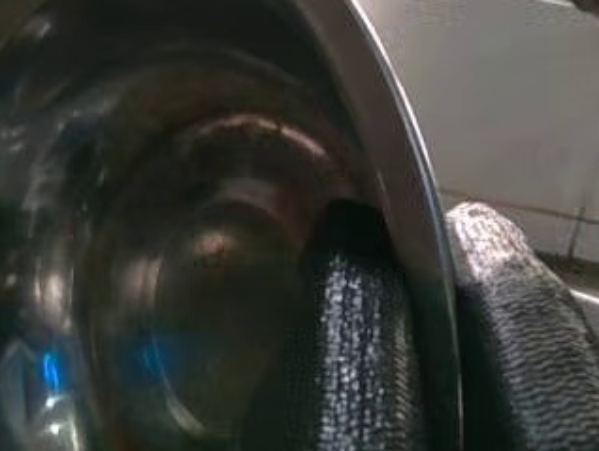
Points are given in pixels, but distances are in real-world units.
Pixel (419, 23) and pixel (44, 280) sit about 0.446 metres from each other.
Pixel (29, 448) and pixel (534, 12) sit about 0.488 metres from each other.
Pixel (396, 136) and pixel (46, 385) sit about 0.123 metres from each other.
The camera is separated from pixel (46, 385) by 0.171 metres.
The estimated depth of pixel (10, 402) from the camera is 0.171 metres.
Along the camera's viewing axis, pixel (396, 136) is 0.076 metres out.
